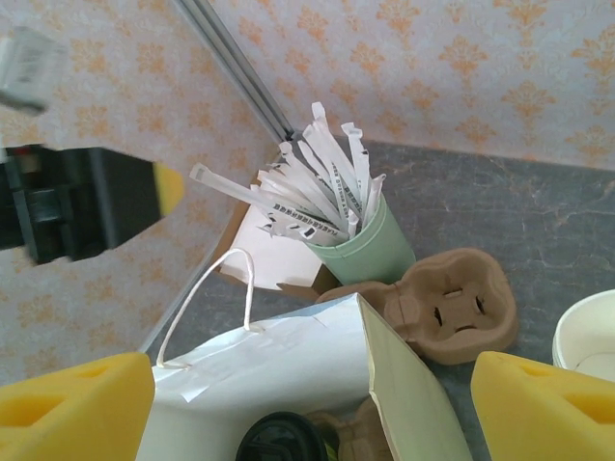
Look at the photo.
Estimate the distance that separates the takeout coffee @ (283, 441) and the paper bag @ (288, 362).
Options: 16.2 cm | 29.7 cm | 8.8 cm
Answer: 8.8 cm
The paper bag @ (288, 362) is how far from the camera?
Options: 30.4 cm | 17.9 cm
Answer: 30.4 cm
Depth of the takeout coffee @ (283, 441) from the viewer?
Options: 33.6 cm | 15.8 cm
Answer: 33.6 cm
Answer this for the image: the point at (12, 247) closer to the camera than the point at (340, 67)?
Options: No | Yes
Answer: Yes
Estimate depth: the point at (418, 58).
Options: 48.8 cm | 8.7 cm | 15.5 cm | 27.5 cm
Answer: 48.8 cm
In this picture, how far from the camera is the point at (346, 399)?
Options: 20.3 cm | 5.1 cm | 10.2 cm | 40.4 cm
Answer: 40.4 cm
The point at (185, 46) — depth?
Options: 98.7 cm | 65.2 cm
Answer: 65.2 cm
